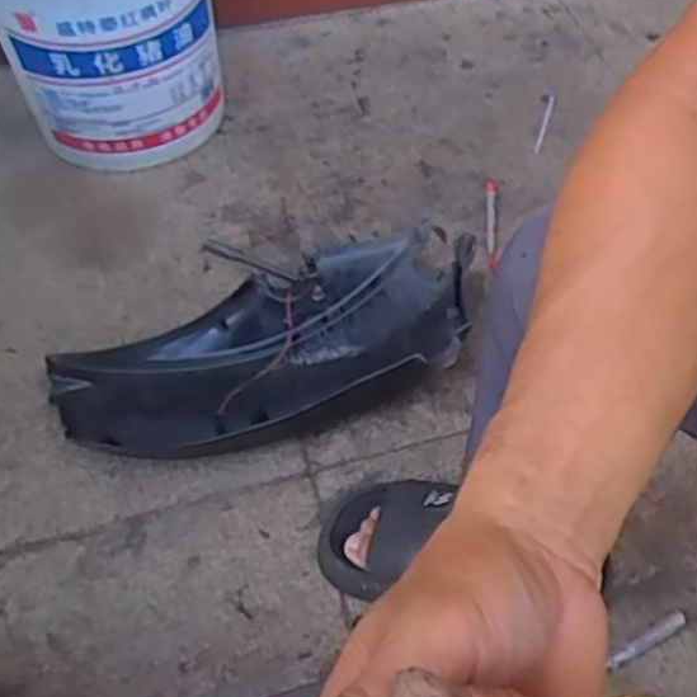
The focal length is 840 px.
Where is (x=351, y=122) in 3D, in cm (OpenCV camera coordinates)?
(0.5, -31.6, 116.3)

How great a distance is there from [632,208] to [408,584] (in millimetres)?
164

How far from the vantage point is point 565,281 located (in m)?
0.315

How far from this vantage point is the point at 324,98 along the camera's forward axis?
1190 mm

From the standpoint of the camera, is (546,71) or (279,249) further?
(546,71)

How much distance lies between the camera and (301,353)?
90.9 centimetres

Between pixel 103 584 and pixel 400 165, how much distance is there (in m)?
0.624

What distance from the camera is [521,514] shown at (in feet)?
0.890

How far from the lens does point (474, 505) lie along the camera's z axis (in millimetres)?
276

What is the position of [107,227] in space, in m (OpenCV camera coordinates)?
(-0.291, -0.147, 1.039)

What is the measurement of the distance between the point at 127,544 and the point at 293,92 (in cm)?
69.0

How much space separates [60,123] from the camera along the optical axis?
3.432ft

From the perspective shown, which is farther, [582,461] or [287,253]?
[287,253]

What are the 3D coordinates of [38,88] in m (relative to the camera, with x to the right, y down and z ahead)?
(-0.363, -0.308, 1.008)

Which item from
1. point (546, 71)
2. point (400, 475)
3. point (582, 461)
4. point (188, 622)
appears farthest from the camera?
point (546, 71)

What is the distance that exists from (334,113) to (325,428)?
1.688 ft

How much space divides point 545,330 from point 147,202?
0.837m

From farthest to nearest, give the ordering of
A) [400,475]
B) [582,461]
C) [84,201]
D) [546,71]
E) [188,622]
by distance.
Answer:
[546,71], [84,201], [400,475], [188,622], [582,461]

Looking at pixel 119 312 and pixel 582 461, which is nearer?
pixel 582 461

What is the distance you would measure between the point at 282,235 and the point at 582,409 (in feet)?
2.540

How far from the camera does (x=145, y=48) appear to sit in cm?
96.4

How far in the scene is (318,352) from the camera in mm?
912

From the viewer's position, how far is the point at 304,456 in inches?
33.61
